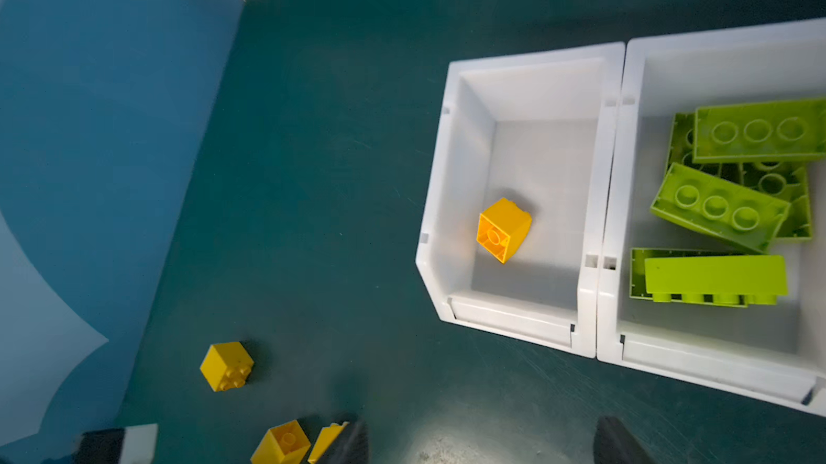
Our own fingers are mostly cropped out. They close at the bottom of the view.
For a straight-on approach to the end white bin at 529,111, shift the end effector 5 cm right and 5 cm up.
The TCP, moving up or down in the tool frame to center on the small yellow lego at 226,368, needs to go 19 cm down.
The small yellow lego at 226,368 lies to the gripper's left.
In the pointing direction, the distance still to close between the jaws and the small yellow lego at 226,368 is 23 cm.
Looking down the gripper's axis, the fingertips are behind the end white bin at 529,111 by 24 cm.
